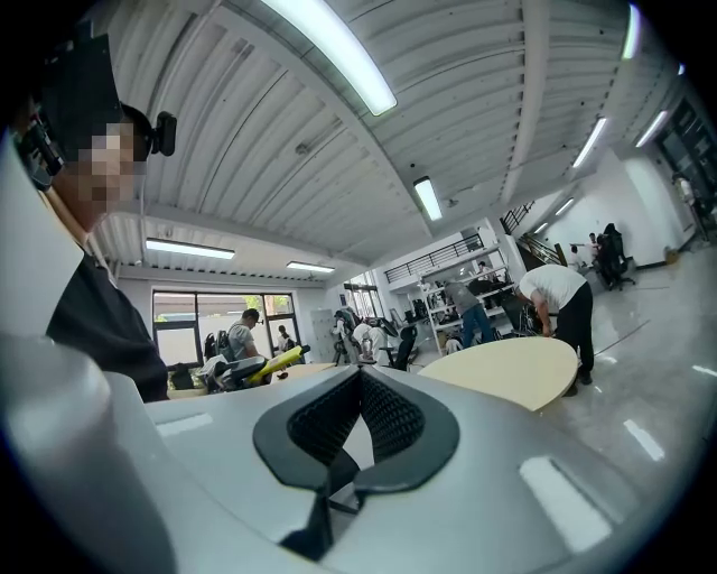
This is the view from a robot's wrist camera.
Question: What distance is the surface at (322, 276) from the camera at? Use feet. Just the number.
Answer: 16.2

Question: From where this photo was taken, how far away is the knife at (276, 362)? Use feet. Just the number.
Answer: 1.0

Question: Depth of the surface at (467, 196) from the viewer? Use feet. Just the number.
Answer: 8.9

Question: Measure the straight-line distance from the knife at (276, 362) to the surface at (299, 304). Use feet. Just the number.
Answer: 15.2

